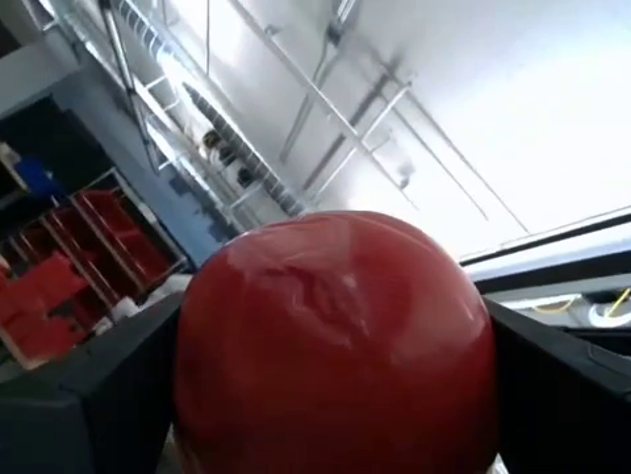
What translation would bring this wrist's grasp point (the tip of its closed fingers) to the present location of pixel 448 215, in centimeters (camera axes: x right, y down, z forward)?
(87.3, -16.3, 276.6)

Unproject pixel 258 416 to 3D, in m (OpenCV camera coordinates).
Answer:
(-0.010, 0.031, 0.072)

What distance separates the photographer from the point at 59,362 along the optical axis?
64 millimetres

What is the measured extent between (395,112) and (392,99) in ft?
0.302

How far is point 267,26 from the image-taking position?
119.60 inches

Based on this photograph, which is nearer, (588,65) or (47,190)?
(588,65)

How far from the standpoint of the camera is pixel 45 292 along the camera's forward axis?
1.894 metres

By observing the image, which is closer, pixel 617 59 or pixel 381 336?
pixel 381 336

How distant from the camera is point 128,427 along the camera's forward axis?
6.9 cm

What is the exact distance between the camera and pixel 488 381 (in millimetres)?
80

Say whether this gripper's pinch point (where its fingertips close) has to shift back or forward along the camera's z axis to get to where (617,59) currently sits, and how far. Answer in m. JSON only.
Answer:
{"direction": "forward", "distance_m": 1.503}

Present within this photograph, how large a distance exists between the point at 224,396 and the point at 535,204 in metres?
2.528

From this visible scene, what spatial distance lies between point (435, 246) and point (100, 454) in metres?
0.071

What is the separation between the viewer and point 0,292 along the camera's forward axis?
1807mm

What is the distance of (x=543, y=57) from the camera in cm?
179.6

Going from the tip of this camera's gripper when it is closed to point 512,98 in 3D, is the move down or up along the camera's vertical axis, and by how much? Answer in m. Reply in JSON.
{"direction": "up", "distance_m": 0.658}

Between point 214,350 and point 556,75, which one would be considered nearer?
point 214,350

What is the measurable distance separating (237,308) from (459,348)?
0.040 m

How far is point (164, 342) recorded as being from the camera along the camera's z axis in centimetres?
8.3

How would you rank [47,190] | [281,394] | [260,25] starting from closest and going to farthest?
[281,394] → [260,25] → [47,190]

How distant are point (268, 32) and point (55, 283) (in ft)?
7.153

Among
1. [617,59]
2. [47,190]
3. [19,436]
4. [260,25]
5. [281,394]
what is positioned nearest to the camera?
[19,436]

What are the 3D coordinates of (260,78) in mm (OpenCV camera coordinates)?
(-454, -1306, 3499)

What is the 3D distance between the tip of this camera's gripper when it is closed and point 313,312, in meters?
0.036

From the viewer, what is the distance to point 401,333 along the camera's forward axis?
7.3 cm

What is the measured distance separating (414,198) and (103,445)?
10.035ft

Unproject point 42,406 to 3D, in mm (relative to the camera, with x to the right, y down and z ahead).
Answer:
(-33, 21, 50)
